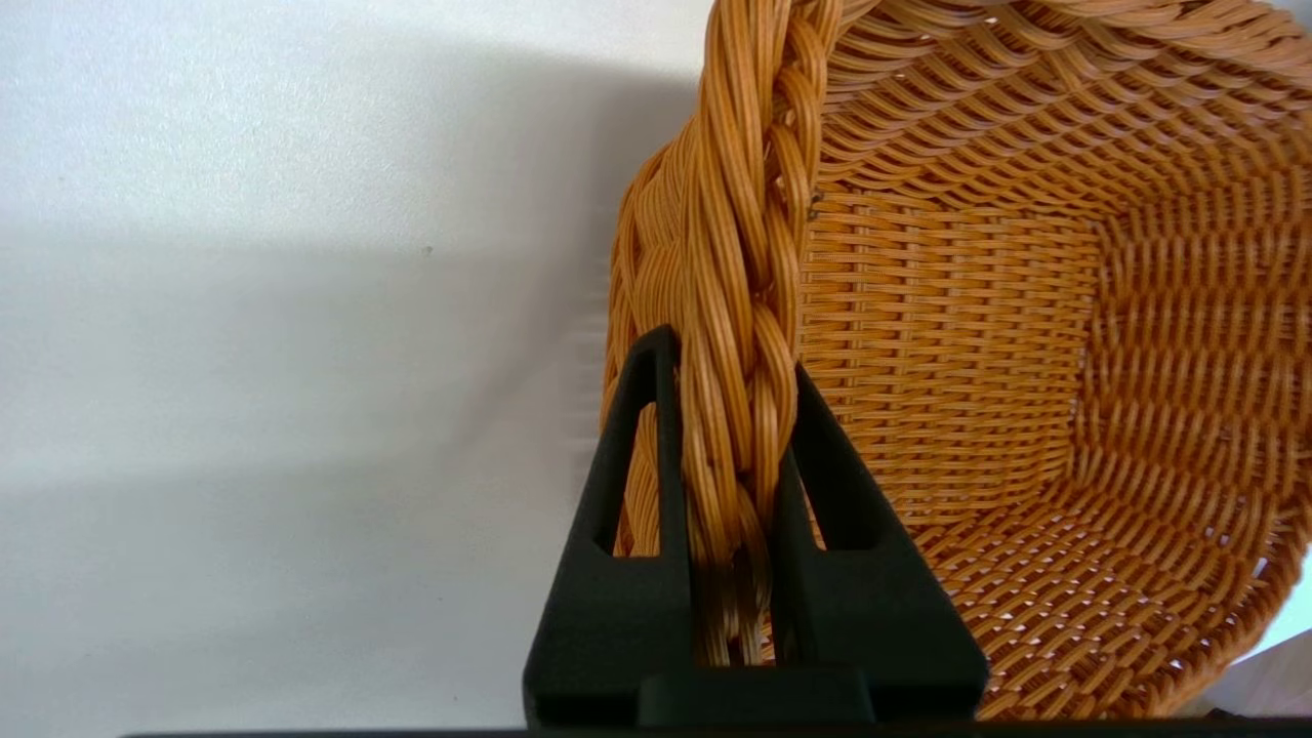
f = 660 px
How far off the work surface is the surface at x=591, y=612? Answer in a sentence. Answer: Measured up from the work surface, the surface at x=591, y=612 is at 4.6 in.
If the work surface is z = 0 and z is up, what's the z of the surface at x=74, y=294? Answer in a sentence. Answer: Measured up from the work surface, the surface at x=74, y=294 is at 0.0 in.
